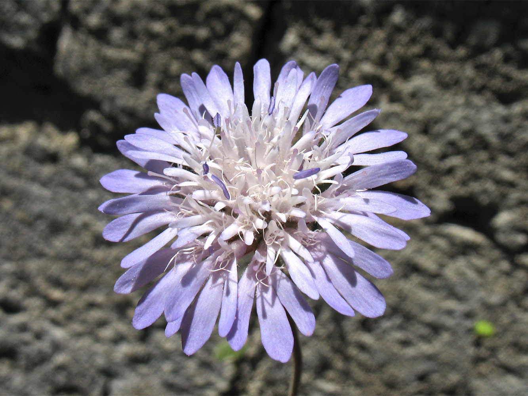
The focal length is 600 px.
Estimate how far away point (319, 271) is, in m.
0.060
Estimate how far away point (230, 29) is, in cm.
8.2
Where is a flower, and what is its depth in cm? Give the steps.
Location: (258, 207)
Edges: (115, 286), (405, 136)
Apparent span = sqrt((405 - 115)**2 + (286 - 136)**2) = 326 px
Real span ~ 3.4 cm
Distance = focal length * real span / apparent span = 600 * 3.4 / 326 = 6.3 cm
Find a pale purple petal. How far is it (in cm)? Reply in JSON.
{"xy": [243, 310], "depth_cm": 6.0}
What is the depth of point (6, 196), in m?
0.090
